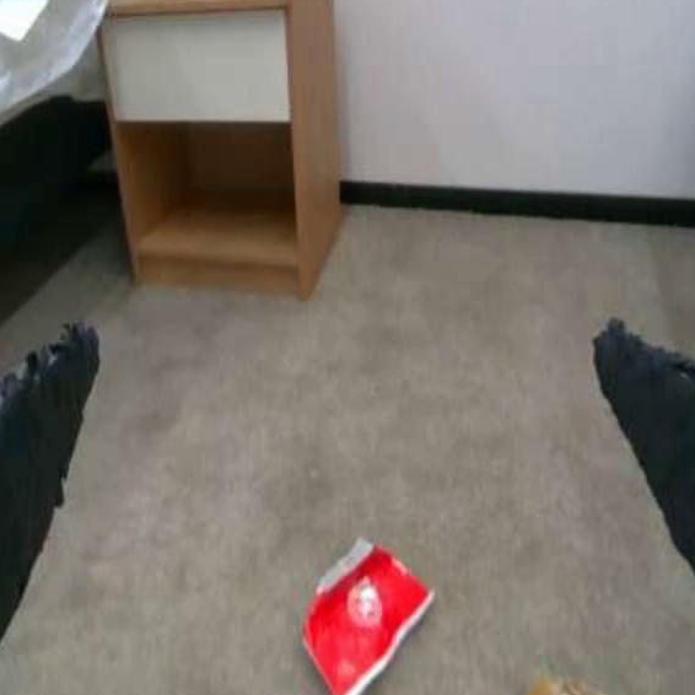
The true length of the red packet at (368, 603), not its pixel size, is 14.3 cm.
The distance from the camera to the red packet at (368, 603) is 67.1 cm.
